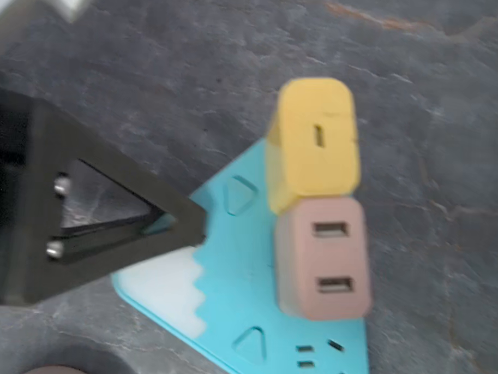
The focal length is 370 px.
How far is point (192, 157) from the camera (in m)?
0.218
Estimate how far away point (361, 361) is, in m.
0.166
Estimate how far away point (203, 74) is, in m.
0.223
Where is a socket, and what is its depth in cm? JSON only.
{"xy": [322, 230], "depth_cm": 13.3}
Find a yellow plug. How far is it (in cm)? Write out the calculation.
Pixel: (311, 143)
Opposite edges: (304, 79), (315, 197)
Size in the image = sqrt((315 - 304)^2 + (197 - 79)^2) = 119 px
Actual size ≈ 4.2 cm
Depth = focal length * actual size / size in the image = 370 * 4.2 / 119 = 13.1 cm
